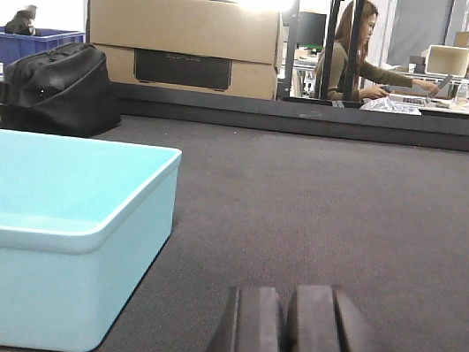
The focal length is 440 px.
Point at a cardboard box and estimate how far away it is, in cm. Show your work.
Pixel: (191, 26)
Opposite edges: (89, 13), (282, 39)
Size in the image = sqrt((282 - 89)^2 + (39 - 13)^2) = 195 px
Real size ≈ 47.1 cm
Distance from the camera = focal length * real size / size in the image = 440 * 47.1 / 195 = 106.3 cm
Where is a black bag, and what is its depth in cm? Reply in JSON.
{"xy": [57, 92], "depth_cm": 82.4}
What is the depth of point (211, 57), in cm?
111.6
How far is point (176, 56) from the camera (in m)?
1.12
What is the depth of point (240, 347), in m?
0.09
